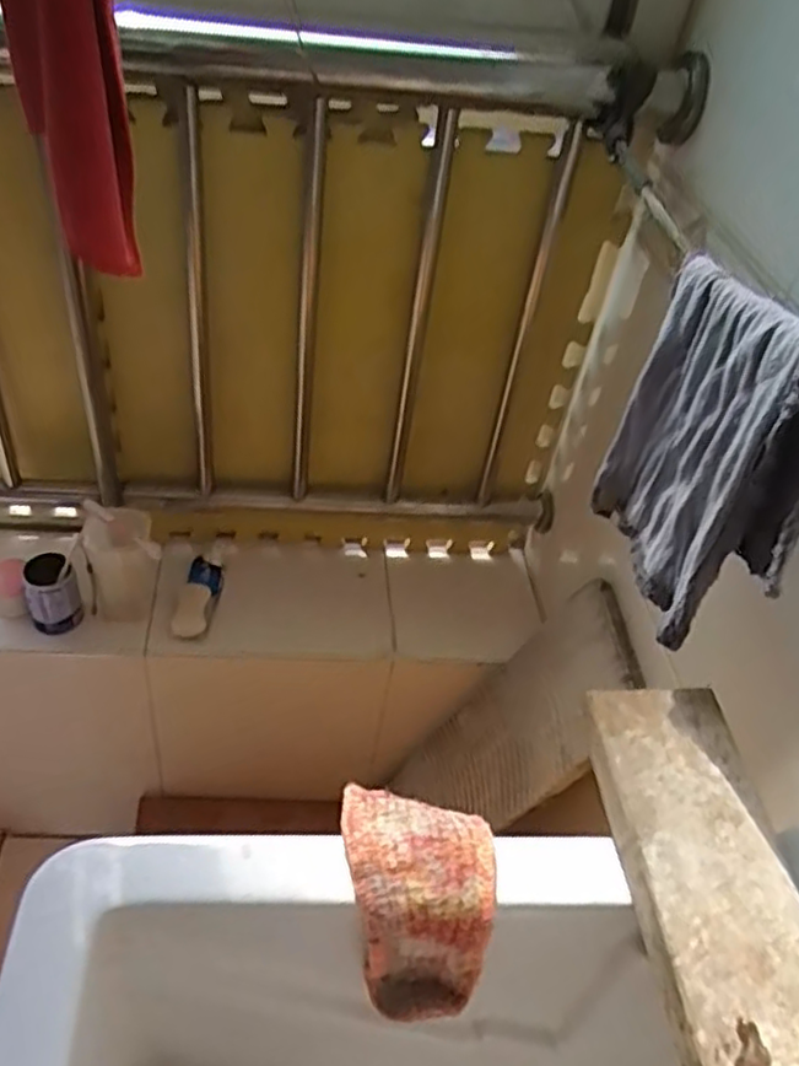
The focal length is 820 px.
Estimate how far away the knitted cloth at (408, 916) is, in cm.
54.3
